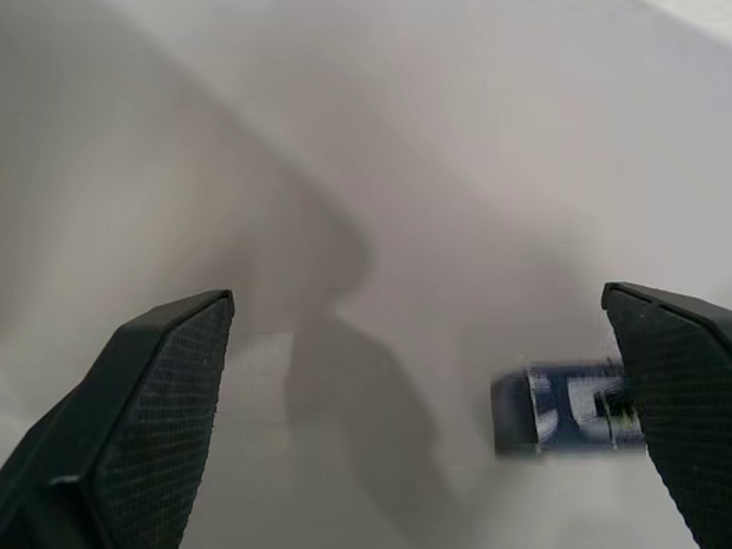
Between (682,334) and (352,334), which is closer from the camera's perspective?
(682,334)

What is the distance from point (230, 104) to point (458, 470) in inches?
3.93

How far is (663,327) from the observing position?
3.20 inches

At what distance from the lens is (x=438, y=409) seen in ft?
0.367

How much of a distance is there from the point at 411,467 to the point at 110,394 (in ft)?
0.207

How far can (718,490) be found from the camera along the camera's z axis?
69 mm

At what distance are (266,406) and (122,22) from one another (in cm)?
10.8

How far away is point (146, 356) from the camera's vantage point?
69 millimetres

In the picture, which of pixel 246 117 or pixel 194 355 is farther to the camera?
pixel 246 117

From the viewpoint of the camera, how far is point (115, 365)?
0.068 m

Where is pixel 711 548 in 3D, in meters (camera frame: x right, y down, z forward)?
(0.045, 0.036, 0.071)

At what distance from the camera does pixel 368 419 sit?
110 millimetres

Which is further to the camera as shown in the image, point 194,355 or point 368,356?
point 368,356

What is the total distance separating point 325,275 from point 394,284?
0.016 m

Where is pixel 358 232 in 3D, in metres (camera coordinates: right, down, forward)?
(-0.002, -0.010, 0.126)

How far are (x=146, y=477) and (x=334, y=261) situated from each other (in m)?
0.066

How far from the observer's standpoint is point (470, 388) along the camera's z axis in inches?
4.46

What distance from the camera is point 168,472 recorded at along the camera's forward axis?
71 millimetres

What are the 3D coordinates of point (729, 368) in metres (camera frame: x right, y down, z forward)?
(0.045, 0.012, 0.067)

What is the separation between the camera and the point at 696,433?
74 millimetres

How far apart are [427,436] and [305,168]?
0.067 metres
